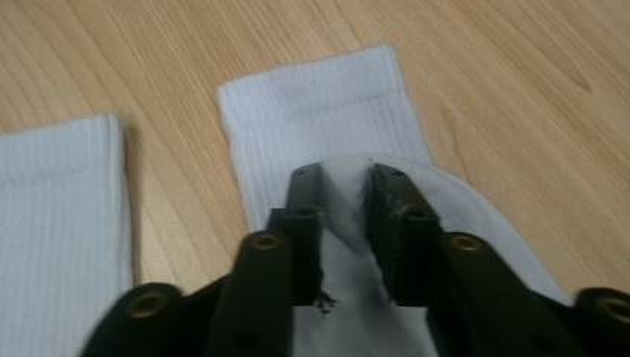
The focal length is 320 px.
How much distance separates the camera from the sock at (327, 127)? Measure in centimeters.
The sock at (327, 127) appears at a camera distance of 11.8 centimeters.

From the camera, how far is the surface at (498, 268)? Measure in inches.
Looking through the camera, the surface at (498, 268) is about 2.4 inches away.

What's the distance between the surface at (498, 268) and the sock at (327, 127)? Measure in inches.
distance from the surface at (498, 268) to the sock at (327, 127) is roughly 2.9 inches

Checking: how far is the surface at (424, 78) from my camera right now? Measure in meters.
The depth of the surface at (424, 78) is 0.133 meters.

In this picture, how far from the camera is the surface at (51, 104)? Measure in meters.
The surface at (51, 104) has a depth from the camera of 0.126 meters.

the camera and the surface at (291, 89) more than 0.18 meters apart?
No

